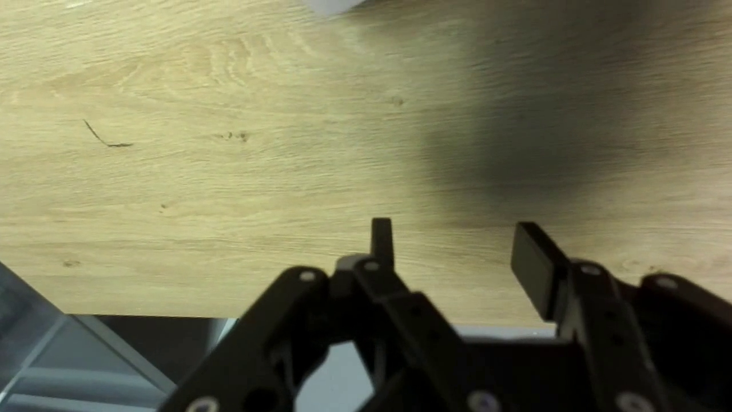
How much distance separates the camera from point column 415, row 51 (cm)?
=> 25.4 centimetres
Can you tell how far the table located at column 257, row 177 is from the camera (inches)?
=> 13.7 inches
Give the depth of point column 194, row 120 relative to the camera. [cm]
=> 31.9 centimetres
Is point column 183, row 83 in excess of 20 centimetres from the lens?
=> Yes
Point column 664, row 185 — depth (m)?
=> 0.291 metres
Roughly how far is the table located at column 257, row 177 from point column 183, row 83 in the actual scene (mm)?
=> 90 millimetres
